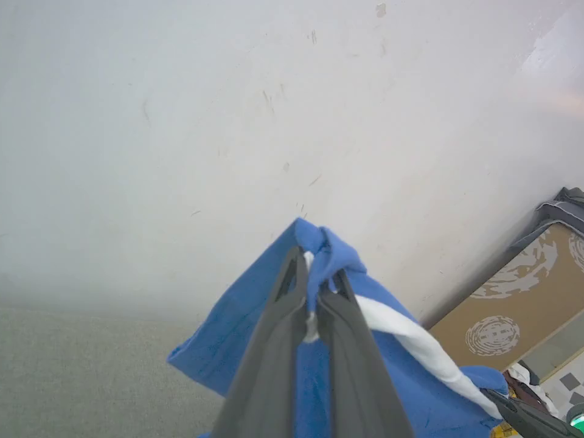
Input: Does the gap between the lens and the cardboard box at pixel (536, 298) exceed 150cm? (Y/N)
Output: N
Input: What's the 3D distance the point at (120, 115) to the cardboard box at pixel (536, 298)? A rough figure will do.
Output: 110cm
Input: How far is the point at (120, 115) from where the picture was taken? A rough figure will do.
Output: 34cm
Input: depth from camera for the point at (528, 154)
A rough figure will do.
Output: 67cm
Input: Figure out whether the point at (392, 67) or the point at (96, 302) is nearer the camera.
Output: the point at (392, 67)
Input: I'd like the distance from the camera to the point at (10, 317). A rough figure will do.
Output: 32cm
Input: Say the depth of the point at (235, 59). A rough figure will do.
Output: 34cm
